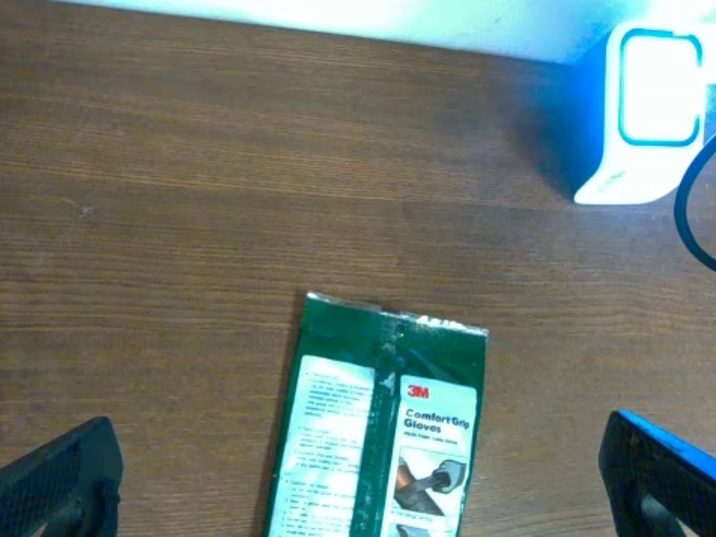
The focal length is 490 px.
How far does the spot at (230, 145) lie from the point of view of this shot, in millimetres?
Looks like 375 millimetres.
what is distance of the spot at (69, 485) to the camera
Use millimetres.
About 80 millimetres from the camera.
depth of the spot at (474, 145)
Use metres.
Roughly 0.415 metres.
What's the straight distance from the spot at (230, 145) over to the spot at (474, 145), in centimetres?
They're about 20.1 centimetres apart.
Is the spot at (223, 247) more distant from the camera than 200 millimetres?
Yes
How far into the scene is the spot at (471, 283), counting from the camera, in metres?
The depth is 0.381 metres.
